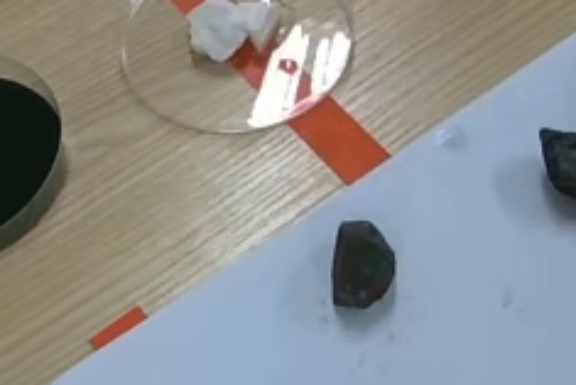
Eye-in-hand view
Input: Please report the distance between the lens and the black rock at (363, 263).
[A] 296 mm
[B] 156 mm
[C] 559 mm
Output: A
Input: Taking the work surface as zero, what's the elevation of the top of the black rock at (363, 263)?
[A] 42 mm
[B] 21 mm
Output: B
